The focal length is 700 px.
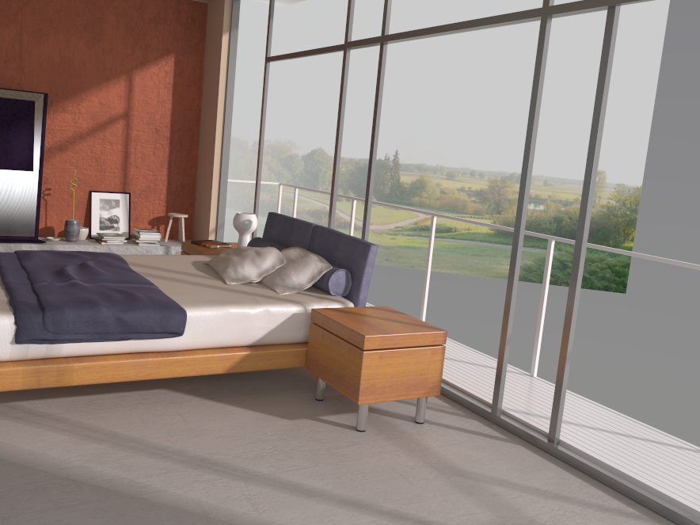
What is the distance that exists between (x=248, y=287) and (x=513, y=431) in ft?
6.33

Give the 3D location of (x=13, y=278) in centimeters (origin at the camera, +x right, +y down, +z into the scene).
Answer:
(-204, 10, 423)

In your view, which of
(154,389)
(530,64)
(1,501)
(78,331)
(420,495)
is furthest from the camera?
(530,64)

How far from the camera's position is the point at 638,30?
22812 millimetres

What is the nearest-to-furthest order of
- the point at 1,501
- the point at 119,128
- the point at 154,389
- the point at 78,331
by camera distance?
the point at 1,501 < the point at 78,331 < the point at 154,389 < the point at 119,128

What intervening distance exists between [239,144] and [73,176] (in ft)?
58.4

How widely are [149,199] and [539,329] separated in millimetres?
5242

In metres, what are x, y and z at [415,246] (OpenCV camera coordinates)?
(2.31, -0.56, 24.92)

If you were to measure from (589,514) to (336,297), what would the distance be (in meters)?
2.07

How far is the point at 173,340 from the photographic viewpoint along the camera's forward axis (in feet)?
13.0

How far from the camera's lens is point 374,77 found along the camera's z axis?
24324mm

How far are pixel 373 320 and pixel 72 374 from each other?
66.2 inches

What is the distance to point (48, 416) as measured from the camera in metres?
3.71

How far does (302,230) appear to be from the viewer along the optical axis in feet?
18.0

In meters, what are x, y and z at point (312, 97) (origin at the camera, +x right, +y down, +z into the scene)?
(-1.33, -5.87, 24.75)

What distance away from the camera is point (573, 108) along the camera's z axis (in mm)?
23452

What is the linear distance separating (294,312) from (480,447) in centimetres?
135

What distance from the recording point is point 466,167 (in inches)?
955

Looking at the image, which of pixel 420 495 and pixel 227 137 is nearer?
pixel 420 495

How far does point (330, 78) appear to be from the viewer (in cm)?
2456

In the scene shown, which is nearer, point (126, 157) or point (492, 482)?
point (492, 482)

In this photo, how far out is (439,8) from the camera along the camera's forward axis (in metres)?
23.7
